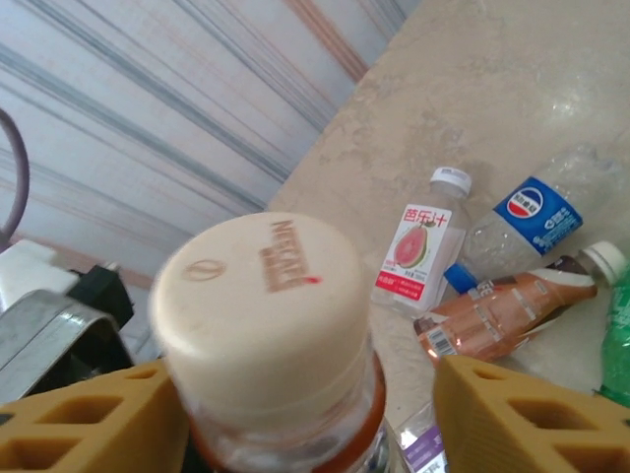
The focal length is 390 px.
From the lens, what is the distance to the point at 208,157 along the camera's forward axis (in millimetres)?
626

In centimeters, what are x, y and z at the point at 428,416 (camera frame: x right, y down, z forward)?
(10.6, 16.6, 35.2)

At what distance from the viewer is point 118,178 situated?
22.75 inches

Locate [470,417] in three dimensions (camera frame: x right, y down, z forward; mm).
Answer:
(30, 35, 74)

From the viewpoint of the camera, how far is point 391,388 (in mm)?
387

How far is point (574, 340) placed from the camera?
306 millimetres

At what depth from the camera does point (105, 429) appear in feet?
0.197

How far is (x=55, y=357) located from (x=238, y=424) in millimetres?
60

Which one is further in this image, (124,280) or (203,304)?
(124,280)

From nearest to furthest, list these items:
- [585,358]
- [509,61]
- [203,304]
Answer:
[203,304] → [585,358] → [509,61]

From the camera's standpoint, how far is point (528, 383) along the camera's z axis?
0.075m

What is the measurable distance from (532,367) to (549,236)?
4.26 inches

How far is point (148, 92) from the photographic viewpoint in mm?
536

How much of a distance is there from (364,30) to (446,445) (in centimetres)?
67.5

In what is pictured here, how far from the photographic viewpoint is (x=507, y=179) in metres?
0.392

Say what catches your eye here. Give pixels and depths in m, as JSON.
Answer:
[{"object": "Pepsi bottle", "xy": [536, 211], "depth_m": 0.308}, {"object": "brown bottle", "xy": [502, 310], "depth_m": 0.296}, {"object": "guava-label bottle", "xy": [422, 247], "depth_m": 0.372}]

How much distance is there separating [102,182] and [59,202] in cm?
6.5

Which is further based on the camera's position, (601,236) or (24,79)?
(24,79)
